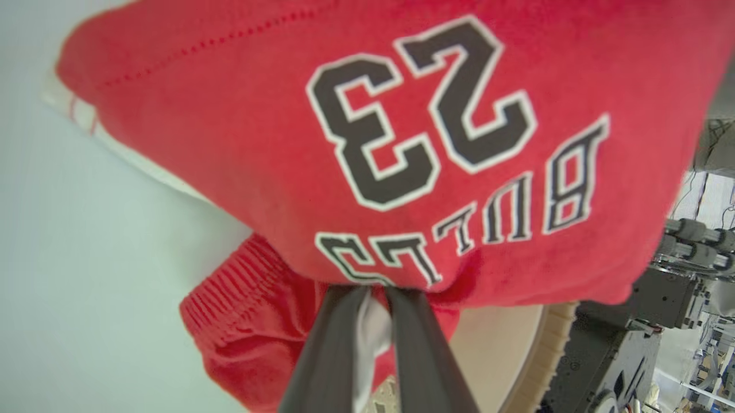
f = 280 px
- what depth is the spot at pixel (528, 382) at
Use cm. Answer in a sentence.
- In camera coordinates, the spot at pixel (528, 382) has a depth of 11 cm.
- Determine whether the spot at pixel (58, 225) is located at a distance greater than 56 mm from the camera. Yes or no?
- yes
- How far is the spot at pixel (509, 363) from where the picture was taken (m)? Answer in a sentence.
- Measured from the camera, the spot at pixel (509, 363) is 0.11 m away.
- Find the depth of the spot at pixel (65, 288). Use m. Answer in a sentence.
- The camera sees the spot at pixel (65, 288) at a depth of 0.09 m.
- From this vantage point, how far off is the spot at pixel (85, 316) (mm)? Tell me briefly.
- The depth of the spot at pixel (85, 316) is 99 mm.
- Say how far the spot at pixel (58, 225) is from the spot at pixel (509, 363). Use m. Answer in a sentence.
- Measured in 3D, the distance from the spot at pixel (58, 225) to the spot at pixel (509, 363) is 0.17 m.
